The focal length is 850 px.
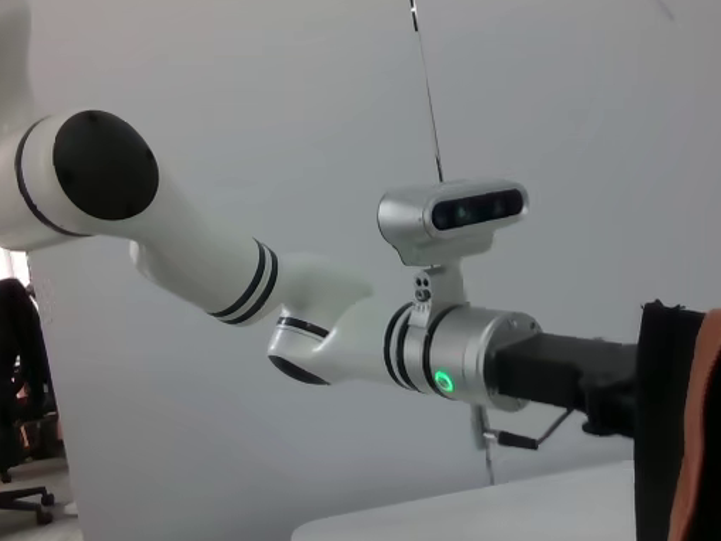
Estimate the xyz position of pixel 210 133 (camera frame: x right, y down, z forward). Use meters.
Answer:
(-0.140, -0.128, 0.816)

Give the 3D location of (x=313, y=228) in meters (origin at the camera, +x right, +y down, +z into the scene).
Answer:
(-0.044, -0.040, 0.821)

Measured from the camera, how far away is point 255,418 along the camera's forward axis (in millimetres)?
826

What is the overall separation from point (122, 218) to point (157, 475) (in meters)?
0.466

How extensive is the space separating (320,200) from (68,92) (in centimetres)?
24.9

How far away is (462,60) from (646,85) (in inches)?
7.06

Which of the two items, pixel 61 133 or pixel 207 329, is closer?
pixel 61 133

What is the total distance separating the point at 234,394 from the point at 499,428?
257 millimetres

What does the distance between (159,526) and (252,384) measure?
0.527ft

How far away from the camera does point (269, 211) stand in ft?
2.689

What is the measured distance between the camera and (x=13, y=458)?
4.039 metres

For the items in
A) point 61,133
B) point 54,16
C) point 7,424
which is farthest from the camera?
point 7,424

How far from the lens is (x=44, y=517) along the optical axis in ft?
11.934

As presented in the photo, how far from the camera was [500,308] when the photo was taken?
82.6 centimetres

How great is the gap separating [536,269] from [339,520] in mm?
301

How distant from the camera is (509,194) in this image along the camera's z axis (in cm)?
47.7

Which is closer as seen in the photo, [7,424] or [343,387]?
[343,387]

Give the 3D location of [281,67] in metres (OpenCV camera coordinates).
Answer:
(-0.074, -0.191, 0.814)

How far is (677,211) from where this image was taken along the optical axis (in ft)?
2.705

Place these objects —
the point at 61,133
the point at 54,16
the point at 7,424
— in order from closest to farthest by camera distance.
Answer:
1. the point at 61,133
2. the point at 54,16
3. the point at 7,424

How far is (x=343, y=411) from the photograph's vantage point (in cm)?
82.7

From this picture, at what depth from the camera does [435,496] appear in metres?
0.827

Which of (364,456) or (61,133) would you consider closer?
(61,133)
